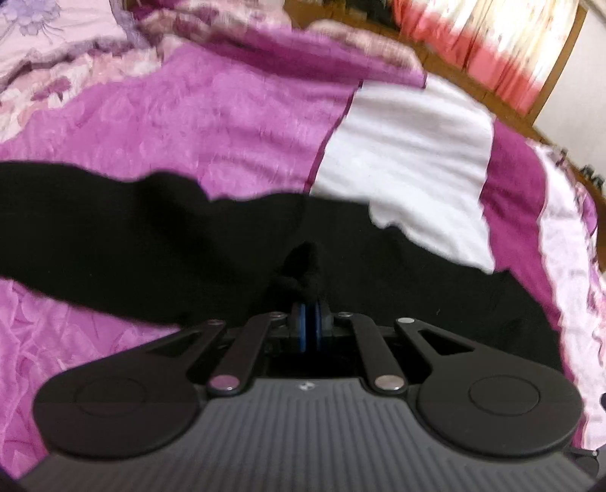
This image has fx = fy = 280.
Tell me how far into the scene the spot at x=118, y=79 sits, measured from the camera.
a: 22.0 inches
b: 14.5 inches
b
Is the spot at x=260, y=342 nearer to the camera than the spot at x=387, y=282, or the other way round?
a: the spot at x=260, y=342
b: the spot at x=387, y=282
a
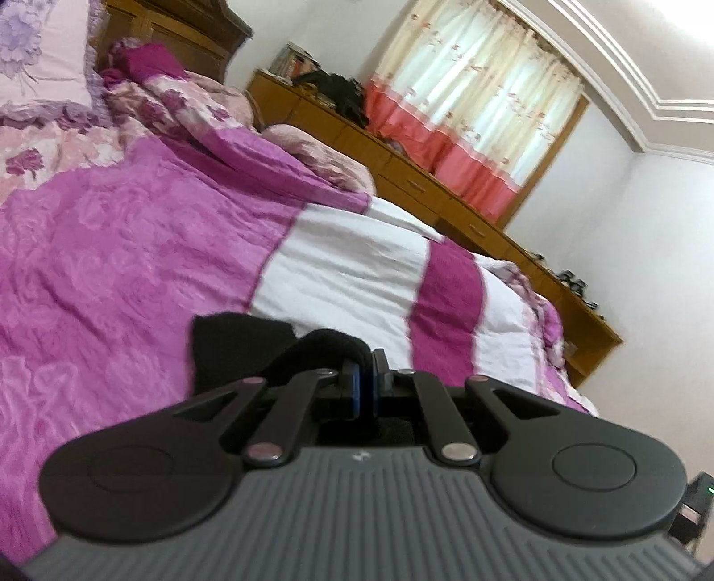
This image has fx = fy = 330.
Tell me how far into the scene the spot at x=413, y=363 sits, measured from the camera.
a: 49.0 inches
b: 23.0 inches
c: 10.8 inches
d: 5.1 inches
b
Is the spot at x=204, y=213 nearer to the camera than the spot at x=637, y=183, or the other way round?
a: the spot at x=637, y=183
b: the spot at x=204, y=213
b
